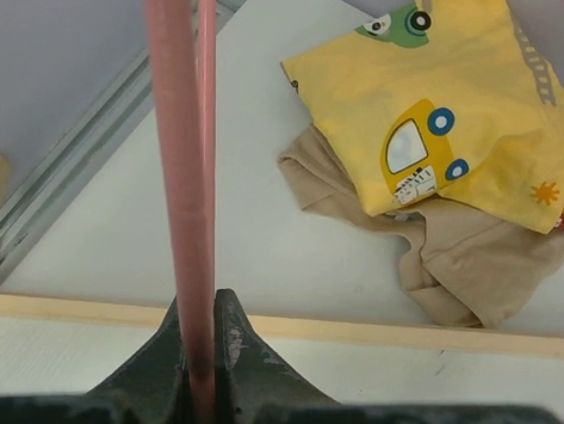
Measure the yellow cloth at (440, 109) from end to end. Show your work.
Real size ≈ 19.0 cm
Edge pixels: (387, 14), (503, 219)
Size in the image = √((503 − 387)² + (219 − 14)²) = 236 px
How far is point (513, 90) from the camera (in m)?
0.356
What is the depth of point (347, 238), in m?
0.435
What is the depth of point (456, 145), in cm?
36.5
